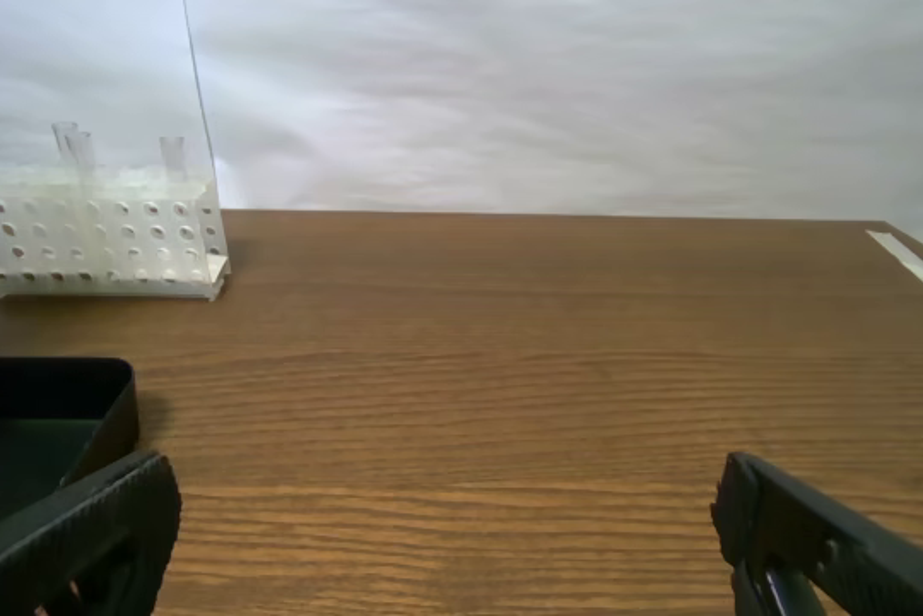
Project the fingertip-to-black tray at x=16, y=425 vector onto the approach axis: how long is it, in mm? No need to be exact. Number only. 182
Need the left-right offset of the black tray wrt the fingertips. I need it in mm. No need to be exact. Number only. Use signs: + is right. -260
